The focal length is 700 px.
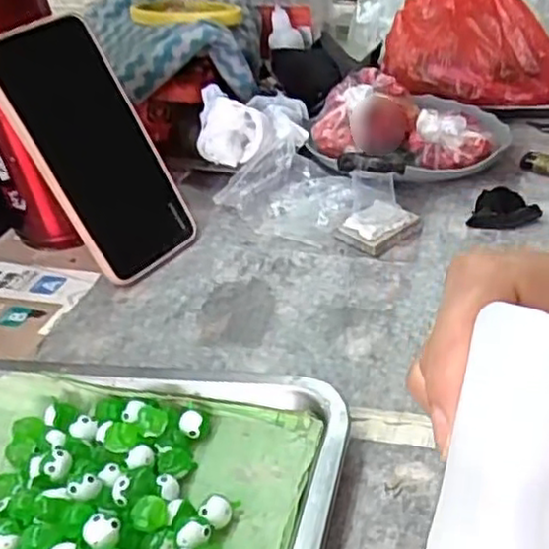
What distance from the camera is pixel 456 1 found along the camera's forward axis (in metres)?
0.598

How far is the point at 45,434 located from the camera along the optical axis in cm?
37.8

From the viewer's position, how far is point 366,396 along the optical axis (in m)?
0.380

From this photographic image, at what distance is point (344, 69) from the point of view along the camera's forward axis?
2.184ft

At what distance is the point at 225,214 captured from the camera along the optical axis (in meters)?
0.549

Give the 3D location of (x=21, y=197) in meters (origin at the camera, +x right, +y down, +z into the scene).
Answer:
(-0.171, -0.051, 0.529)

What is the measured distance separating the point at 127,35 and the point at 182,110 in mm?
84

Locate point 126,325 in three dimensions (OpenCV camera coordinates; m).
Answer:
(-0.091, 0.034, 0.464)

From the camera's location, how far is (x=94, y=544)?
30.6 cm

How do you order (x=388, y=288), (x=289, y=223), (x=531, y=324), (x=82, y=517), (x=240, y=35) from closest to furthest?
1. (x=531, y=324)
2. (x=82, y=517)
3. (x=388, y=288)
4. (x=289, y=223)
5. (x=240, y=35)

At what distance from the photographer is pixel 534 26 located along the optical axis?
1.920 feet

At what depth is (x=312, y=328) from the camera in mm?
434

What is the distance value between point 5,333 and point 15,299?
3.7 cm

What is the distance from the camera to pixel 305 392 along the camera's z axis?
366 millimetres

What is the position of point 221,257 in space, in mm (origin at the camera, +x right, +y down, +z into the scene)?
(-34, -11, 506)

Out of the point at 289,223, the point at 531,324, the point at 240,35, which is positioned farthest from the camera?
the point at 240,35

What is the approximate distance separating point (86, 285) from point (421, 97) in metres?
0.312

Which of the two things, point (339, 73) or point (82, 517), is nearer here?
point (82, 517)

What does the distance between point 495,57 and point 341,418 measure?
381 millimetres

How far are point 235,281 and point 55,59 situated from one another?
17.4 cm

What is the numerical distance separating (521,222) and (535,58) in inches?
7.10

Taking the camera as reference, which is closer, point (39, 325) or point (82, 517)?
point (82, 517)

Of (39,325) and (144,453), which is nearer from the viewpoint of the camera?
(144,453)
